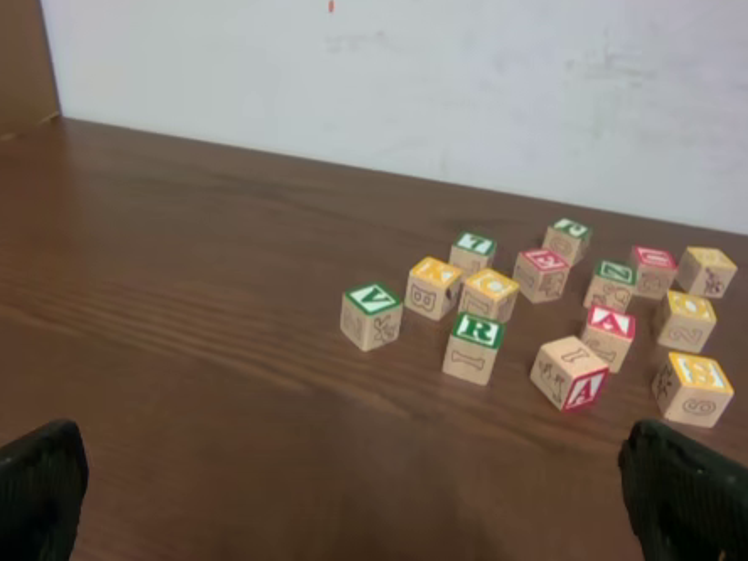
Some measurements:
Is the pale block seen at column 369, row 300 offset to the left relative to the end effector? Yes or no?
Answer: no
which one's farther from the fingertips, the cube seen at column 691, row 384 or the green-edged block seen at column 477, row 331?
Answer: the cube
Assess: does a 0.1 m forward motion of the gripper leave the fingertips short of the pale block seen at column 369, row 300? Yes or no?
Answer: yes
